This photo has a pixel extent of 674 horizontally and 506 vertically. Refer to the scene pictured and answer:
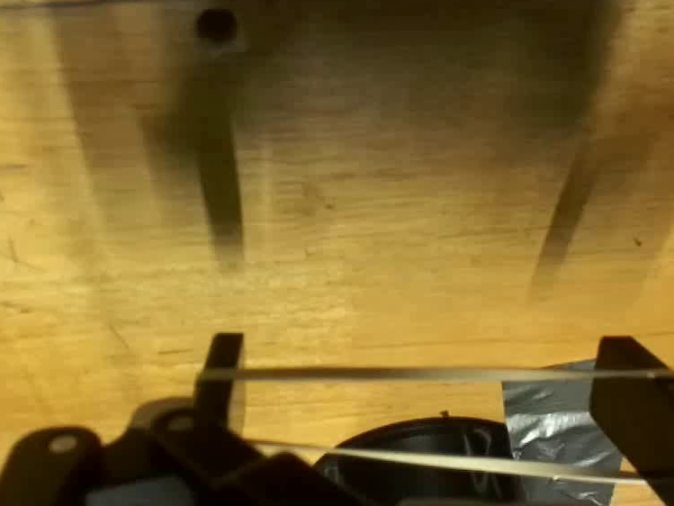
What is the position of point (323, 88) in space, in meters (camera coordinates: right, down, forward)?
(-0.003, -0.039, 0.157)

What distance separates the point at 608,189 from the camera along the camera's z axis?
7.39 inches

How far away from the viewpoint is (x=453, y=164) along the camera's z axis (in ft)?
0.578

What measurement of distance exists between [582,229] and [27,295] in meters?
0.167

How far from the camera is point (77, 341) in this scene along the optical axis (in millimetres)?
213

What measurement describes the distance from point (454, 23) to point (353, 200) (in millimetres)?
54

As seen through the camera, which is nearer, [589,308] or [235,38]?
[235,38]

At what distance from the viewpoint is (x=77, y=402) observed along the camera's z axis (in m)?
0.234

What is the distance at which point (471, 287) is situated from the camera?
0.211 meters

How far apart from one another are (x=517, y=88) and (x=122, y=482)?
12.4 centimetres

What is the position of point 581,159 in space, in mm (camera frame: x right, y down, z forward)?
(64, -25, 179)

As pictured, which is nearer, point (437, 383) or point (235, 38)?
point (235, 38)

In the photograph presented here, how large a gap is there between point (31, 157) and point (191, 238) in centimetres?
4.7

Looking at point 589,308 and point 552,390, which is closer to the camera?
point 589,308

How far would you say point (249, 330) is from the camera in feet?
0.709

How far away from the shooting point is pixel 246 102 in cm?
15.7

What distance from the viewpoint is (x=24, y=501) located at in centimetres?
9.0

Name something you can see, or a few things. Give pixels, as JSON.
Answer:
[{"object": "thin pale rubber band", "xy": [366, 374]}]
